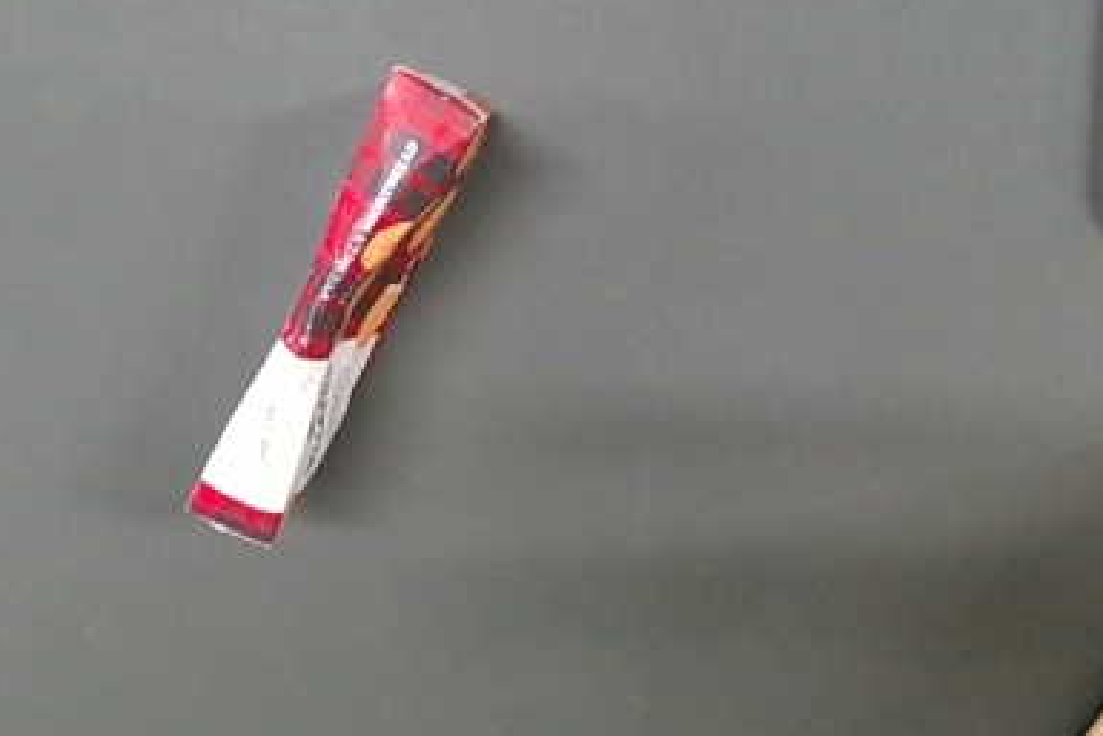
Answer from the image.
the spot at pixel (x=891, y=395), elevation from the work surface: 0.0 cm
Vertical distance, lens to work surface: 55.2 cm
